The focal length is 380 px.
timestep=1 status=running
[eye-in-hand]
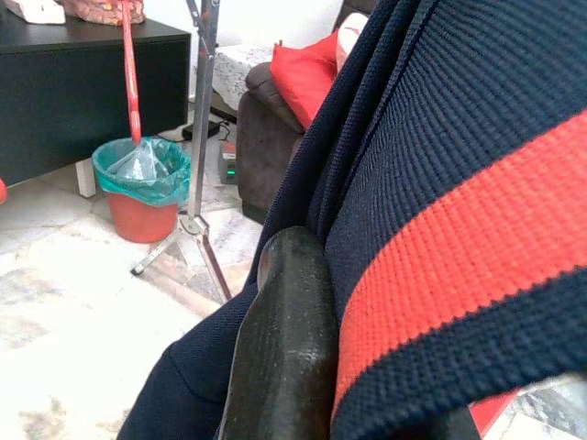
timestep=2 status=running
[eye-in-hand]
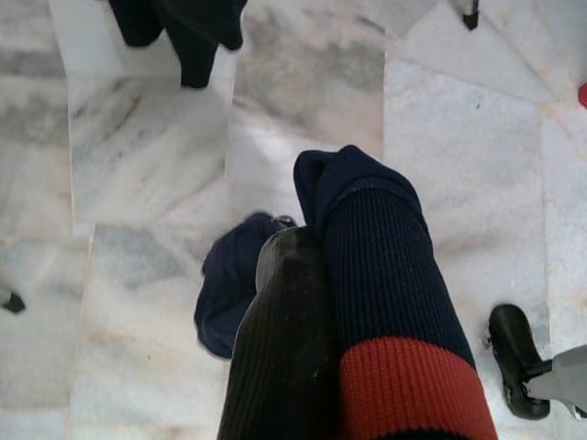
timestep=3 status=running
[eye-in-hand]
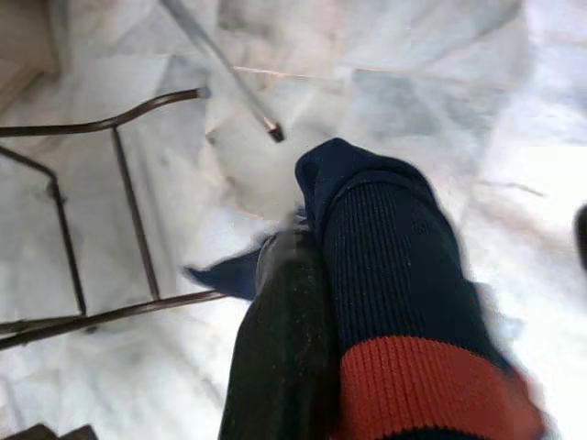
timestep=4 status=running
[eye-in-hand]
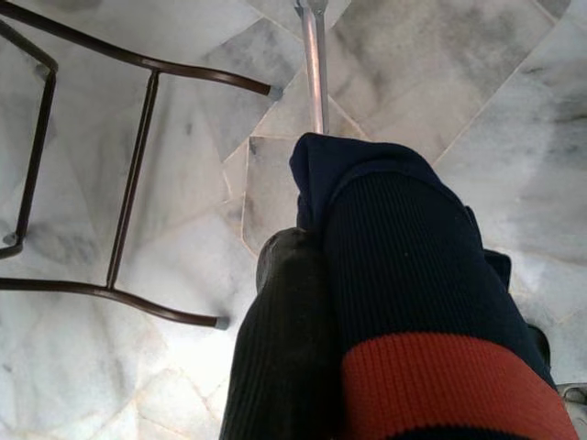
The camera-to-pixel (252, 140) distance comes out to 67.7cm.
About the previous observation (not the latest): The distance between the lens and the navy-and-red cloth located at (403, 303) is 6.0cm.
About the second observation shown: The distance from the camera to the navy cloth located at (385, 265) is 6.3cm.
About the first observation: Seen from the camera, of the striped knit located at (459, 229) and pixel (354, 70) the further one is pixel (354, 70).
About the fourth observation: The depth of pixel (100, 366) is 77.5cm.
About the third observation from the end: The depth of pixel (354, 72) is 73.6cm.
